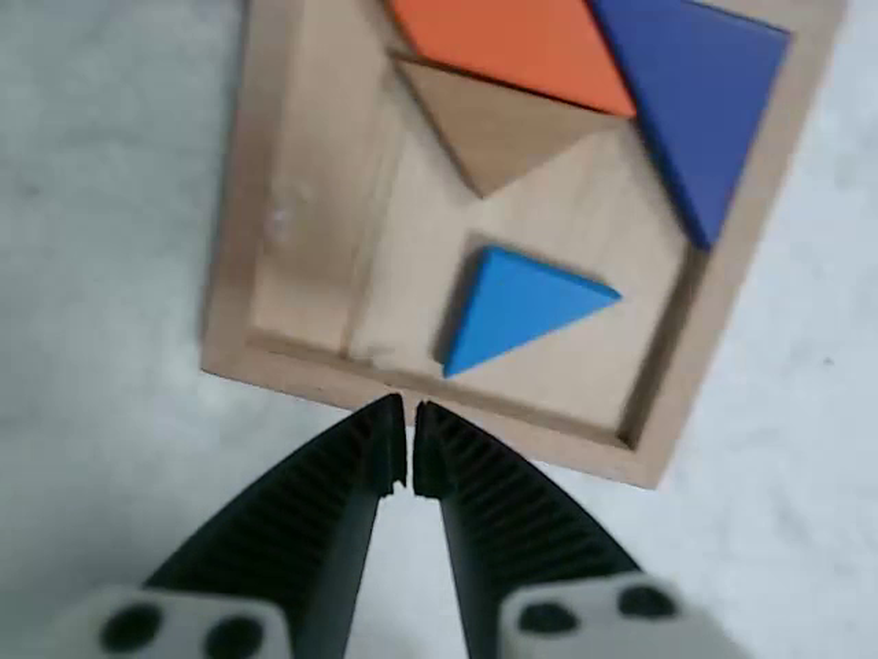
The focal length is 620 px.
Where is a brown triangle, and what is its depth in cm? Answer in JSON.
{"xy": [493, 126], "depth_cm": 15.4}
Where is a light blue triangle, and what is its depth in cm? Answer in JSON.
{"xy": [516, 304], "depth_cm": 16.6}
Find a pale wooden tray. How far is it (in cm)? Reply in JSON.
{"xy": [297, 206], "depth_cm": 16.0}
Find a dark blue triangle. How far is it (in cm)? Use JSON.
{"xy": [693, 81], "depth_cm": 14.9}
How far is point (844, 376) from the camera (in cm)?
16.7
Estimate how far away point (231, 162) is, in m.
0.16
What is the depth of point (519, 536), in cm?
9.1
